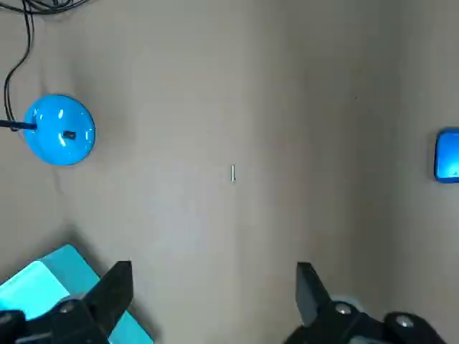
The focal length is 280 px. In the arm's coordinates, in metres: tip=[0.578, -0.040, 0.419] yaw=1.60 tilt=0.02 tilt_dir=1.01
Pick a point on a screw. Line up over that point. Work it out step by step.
Screw: pixel (233, 173)
Where the gripper would land: (227, 172)
Gap right in the picture ≈ 0.012 m
Gap up in the picture ≈ -0.002 m
Picture right, in the arm's axes = (cos(yaw), sin(yaw)) = (cos(1.60), sin(1.60)) = (-0.029, 1.000)
Picture up, in the arm's axes = (-sin(yaw), cos(yaw)) = (-1.000, -0.029)
Move = gap right × picture right + gap up × picture up = 0.012 × (-0.029, 1.000) + (-0.002) × (-1.000, -0.029) = (0.002, 0.012) m
Target = tip + move = (0.578, -0.040) + (0.002, 0.012) = (0.580, -0.028) m
Distance to move = √(0.002² + 0.012²) = 0.012 m
Lined up to begin with (within 0.02 m)? 0.012 < 0.02, so yes
